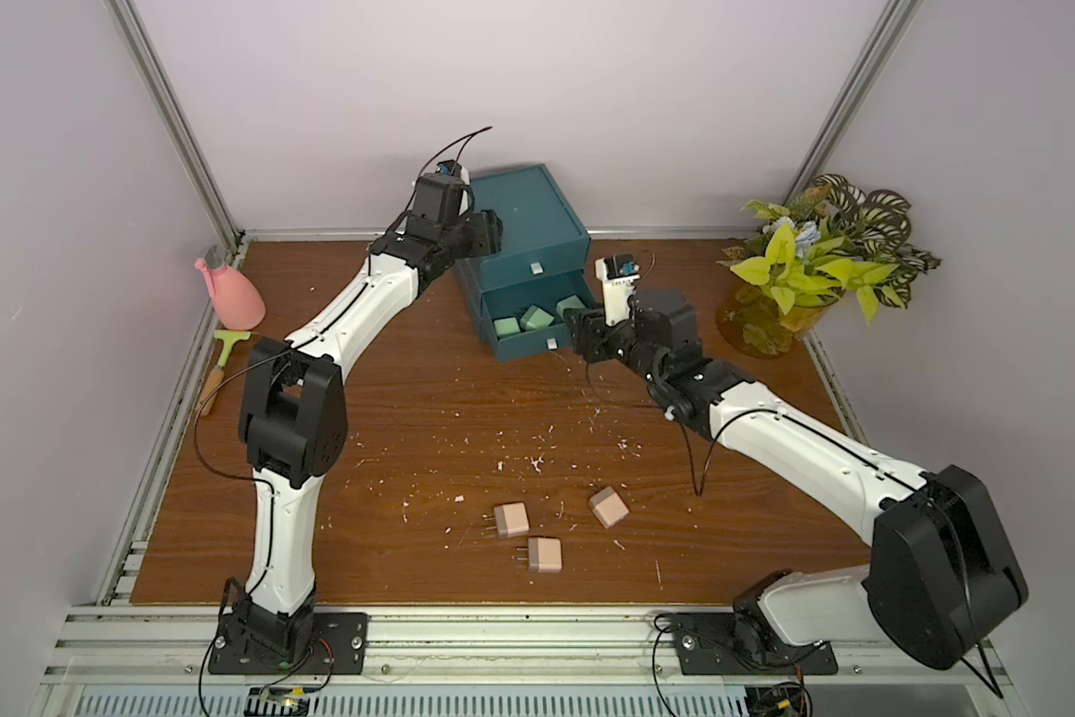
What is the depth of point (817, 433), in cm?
51.6
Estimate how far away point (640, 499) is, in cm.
87.6
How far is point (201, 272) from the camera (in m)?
0.948
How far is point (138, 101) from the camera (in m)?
0.968
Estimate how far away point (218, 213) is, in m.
1.194
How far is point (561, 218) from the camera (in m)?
0.960
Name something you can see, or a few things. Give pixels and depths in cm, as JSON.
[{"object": "green artificial plant", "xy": [831, 237], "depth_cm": 86.9}, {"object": "amber glass vase", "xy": [777, 305], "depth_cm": 80.0}]
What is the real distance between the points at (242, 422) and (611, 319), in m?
0.463
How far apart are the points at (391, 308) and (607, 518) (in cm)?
46.6
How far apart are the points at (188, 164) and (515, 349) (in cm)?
72.5
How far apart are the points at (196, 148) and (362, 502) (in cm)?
72.9
